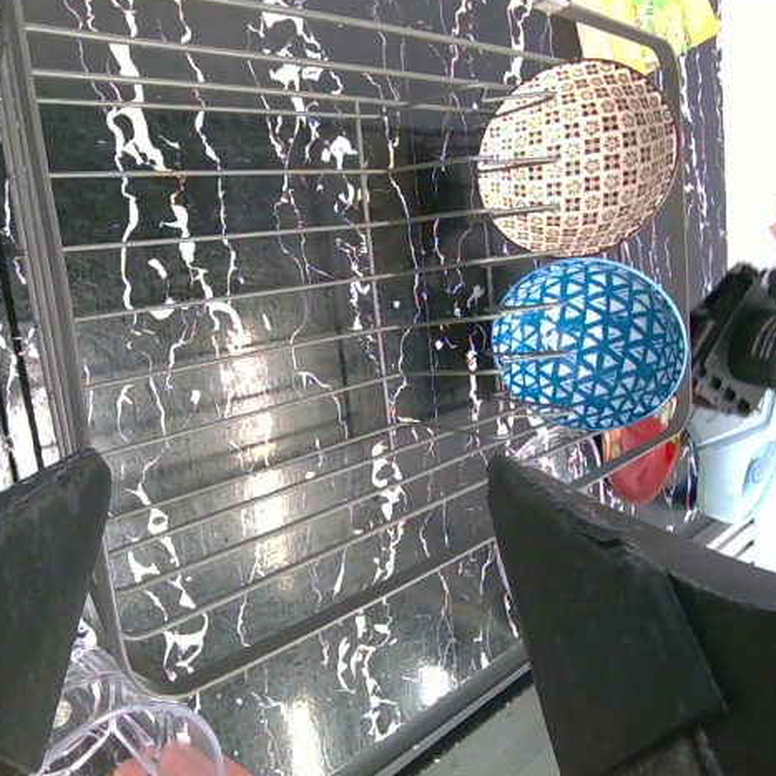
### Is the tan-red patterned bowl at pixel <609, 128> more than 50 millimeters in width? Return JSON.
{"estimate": true}

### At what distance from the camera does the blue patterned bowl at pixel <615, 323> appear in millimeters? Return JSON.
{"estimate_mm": 396}

